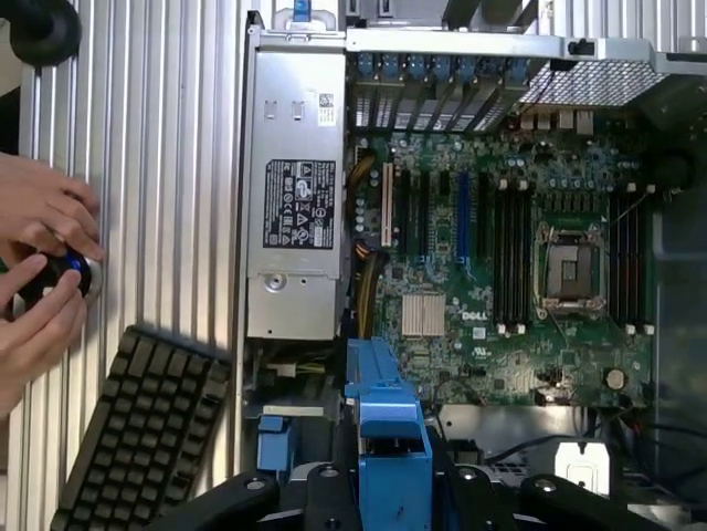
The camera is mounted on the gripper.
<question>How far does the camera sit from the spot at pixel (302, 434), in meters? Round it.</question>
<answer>0.37 meters</answer>
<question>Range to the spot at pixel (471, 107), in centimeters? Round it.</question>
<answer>40 centimeters</answer>
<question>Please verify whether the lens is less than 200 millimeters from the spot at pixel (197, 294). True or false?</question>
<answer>False</answer>
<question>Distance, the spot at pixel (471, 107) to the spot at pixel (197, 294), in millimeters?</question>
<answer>341 millimeters</answer>
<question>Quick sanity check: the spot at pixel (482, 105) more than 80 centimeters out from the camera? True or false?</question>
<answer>False</answer>
